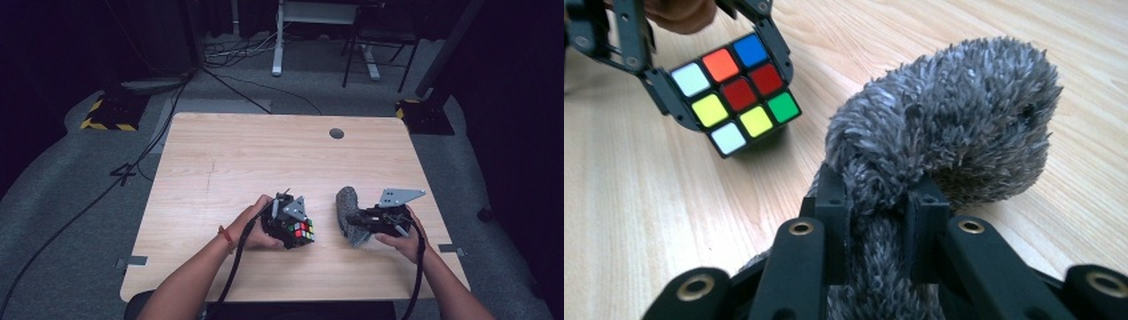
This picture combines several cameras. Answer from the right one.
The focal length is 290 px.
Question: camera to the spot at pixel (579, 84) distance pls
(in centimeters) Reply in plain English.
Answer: The spot at pixel (579, 84) appears at a camera distance of 29.3cm.

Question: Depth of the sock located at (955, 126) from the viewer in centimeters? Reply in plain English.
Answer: As far as I can tell, the sock located at (955, 126) is 8.0cm from the camera.

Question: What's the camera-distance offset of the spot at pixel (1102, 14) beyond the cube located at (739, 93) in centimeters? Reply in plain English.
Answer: The spot at pixel (1102, 14) is farther from the camera than the cube located at (739, 93) by 12.6cm.

